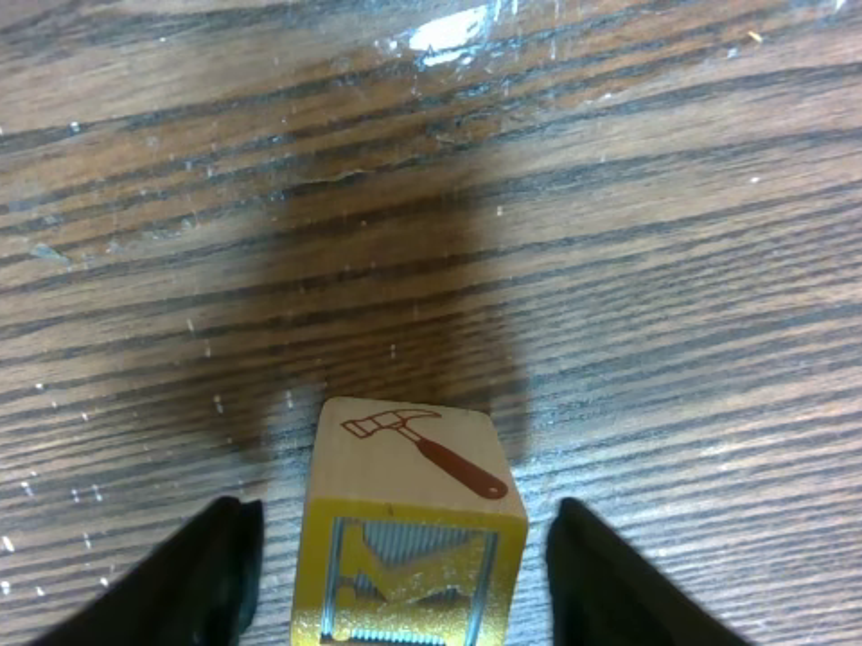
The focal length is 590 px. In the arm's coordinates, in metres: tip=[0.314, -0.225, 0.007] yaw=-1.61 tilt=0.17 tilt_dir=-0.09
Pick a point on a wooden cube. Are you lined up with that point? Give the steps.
Wooden cube: pixel (410, 521)
Where the gripper would land: (378, 530)
Error right in the picture ≈ 0.004 m
Error up in the picture ≈ 0.012 m
Picture right, in the arm's axes = (cos(yaw), sin(yaw)) = (cos(-1.61), sin(-1.61)) = (-0.039, -0.999)
Picture up, in the arm's axes = (-sin(yaw), cos(yaw)) = (0.999, -0.039)
Move = error right × picture right + error up × picture up = 0.004 × (-0.039, -0.999) + 0.012 × (0.999, -0.039) = (0.012, -0.004) m
Target = tip + move = (0.314, -0.225) + (0.012, -0.004) = (0.326, -0.229) m
Length of the move = √(0.012² + (-0.004)²) = 0.013 m
Lined up (within 0.02 m)? 0.013 < 0.02, so yes
